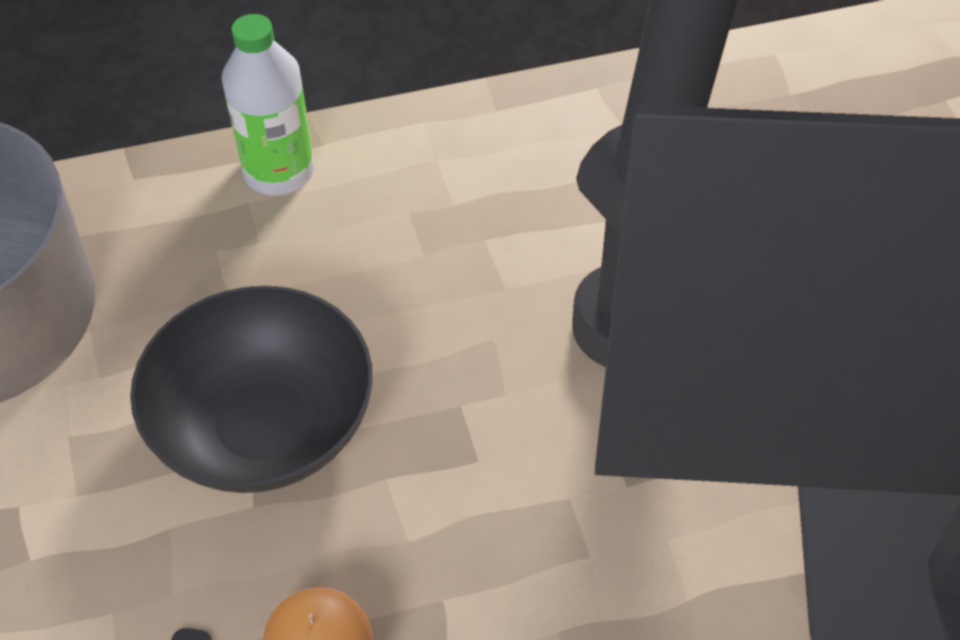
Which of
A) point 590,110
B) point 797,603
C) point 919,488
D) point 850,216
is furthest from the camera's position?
point 590,110

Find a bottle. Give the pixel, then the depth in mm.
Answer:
[267, 110], 1061 mm

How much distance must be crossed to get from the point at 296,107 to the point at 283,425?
26.1 cm

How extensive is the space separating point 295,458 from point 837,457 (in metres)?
0.38

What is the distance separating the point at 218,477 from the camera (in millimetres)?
958

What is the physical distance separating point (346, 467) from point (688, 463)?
0.870 ft

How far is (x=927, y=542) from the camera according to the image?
0.93 meters

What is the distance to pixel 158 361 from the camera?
98.9 centimetres

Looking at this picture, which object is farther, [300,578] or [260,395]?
[260,395]

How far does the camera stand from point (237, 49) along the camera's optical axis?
1.04 meters

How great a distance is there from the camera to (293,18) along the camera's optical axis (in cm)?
259.7

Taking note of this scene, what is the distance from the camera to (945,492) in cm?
85.0

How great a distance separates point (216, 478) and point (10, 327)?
0.602 feet

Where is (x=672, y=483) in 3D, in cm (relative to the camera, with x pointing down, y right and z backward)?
(11.7, 13.8, -97.0)

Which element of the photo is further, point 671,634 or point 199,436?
point 199,436

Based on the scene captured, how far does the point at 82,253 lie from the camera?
3.422 ft

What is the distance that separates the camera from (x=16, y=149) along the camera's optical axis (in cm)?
104.5

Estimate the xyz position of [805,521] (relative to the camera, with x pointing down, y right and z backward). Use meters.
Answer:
(0.140, 0.226, -0.939)
